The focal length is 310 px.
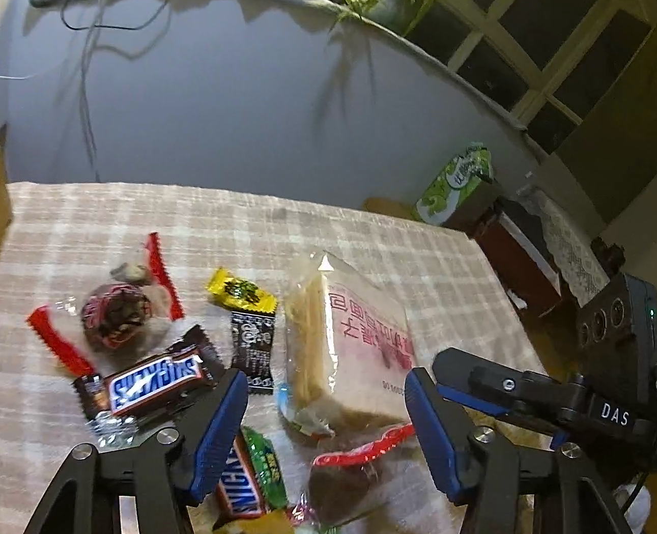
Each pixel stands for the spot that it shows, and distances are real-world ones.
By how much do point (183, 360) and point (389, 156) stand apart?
759 mm

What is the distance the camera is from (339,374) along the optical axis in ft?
0.476

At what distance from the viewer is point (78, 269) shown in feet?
0.515

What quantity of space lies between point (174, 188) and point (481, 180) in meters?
0.768

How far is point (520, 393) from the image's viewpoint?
0.355 ft

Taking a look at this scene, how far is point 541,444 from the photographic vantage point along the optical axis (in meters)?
0.241

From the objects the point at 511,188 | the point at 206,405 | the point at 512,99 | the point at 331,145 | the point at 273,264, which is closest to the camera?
the point at 206,405

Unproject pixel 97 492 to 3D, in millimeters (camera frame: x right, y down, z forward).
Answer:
(-57, 53, 45)

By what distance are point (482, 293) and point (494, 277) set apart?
2.49 inches

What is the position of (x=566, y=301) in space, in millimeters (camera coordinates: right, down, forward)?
(966, 116, 998)

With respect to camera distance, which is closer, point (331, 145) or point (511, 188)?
point (331, 145)

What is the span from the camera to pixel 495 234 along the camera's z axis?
2.653 ft

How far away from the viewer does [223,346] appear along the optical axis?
0.178 metres

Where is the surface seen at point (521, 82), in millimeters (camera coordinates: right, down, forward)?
(1190, -1178, 1428)

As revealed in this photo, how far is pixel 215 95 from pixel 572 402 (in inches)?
26.07

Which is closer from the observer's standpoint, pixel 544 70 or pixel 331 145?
pixel 331 145

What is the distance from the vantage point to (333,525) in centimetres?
12.8

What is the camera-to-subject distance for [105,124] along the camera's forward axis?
0.460m

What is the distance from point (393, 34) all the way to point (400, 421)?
679 mm

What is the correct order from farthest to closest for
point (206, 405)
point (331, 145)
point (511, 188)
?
point (511, 188) > point (331, 145) > point (206, 405)

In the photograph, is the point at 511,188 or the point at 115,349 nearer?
the point at 115,349

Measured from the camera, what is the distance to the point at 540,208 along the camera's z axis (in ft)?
3.427

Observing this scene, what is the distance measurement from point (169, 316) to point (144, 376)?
0.163ft
